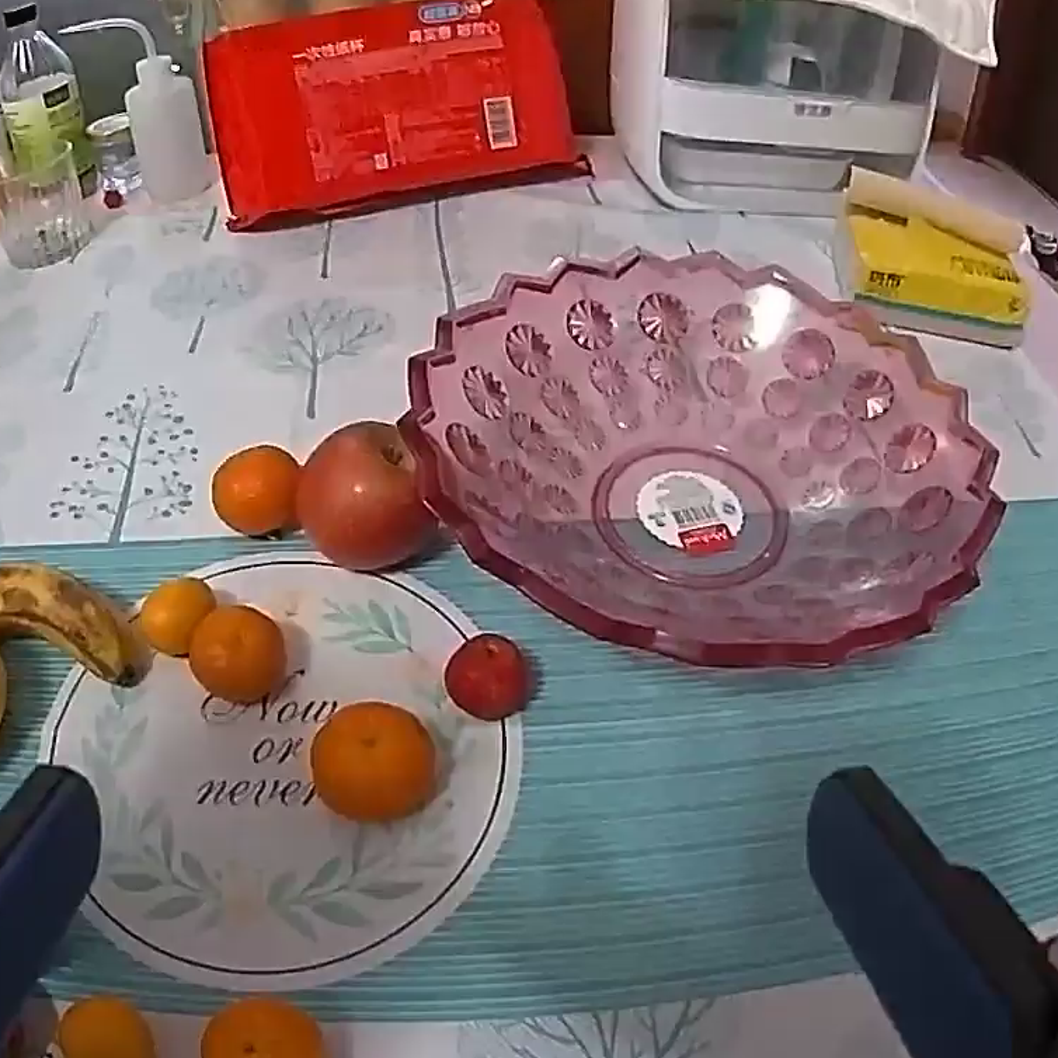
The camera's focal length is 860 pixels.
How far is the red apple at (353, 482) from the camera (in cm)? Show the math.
Actual size ≈ 6.4 cm
Edge pixels: (336, 431), (382, 568)
Size in pixels = √((382 − 336)² + (568 − 431)²) = 145 px
Distance from the camera = focal length × actual size ÷ size in pixels = 860 × 6.4 ÷ 145 = 38.0 cm
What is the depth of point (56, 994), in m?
0.260
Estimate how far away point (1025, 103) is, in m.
2.450
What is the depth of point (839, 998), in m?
0.252
